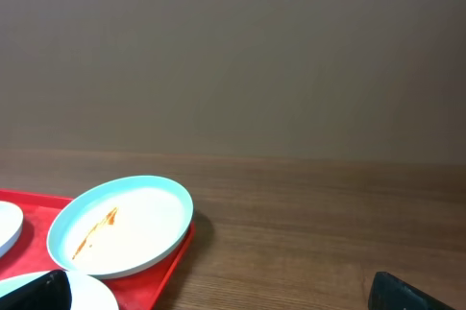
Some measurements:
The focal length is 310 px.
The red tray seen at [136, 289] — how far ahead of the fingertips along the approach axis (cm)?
17.2
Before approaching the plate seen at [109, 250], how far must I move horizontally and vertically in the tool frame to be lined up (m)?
left 0.135, down 0.172
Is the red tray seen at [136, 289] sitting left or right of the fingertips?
left
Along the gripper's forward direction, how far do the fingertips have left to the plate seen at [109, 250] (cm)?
22.9
